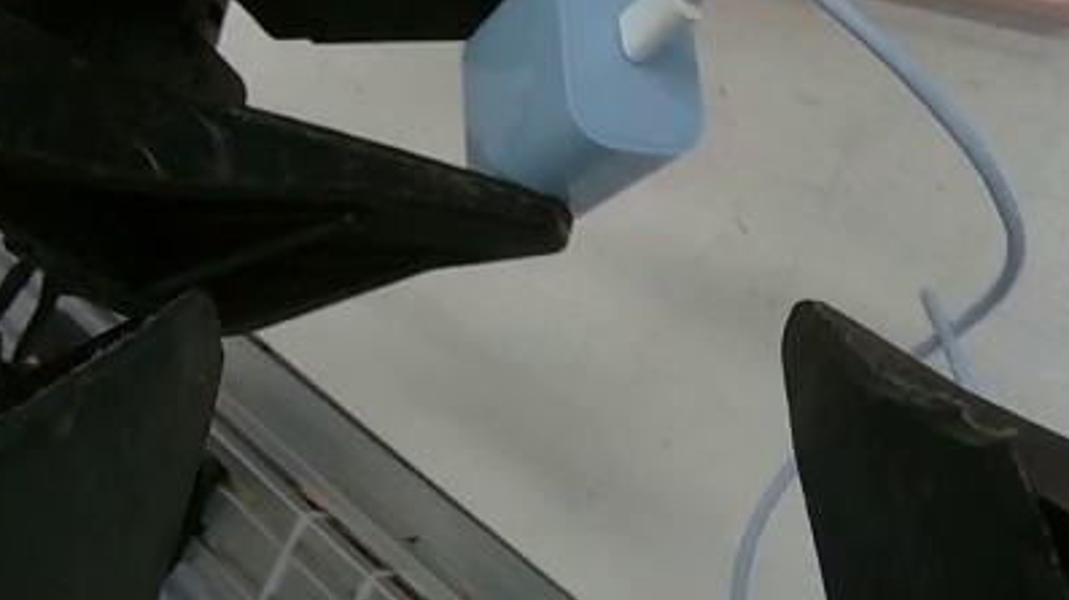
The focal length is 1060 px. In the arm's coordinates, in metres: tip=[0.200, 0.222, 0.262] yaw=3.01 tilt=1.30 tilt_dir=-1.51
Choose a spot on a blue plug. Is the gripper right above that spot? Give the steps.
Blue plug: at (572, 122)
Where the gripper would land: (946, 481)
Offset right in the image ≈ 0.002 m
Offset up in the image ≈ 0.037 m
Image right, in the arm's axes = (cos(yaw), sin(yaw)) = (cos(3.01), sin(3.01)) = (-0.991, 0.131)
Image up, in the arm's axes = (-sin(yaw), cos(yaw)) = (-0.131, -0.991)
Move = offset right × image right + offset up × image up = 0.002 × (-0.991, 0.131) + 0.037 × (-0.131, -0.991) = (-0.007, -0.036) m
New position = tip + move = (0.200, 0.222) + (-0.007, -0.036) = (0.193, 0.186) m
Length of the move = √((-0.007)² + (-0.036)²) = 0.037 m
Lined up (within 0.02 m)? 0.037 ≥ 0.02, so no
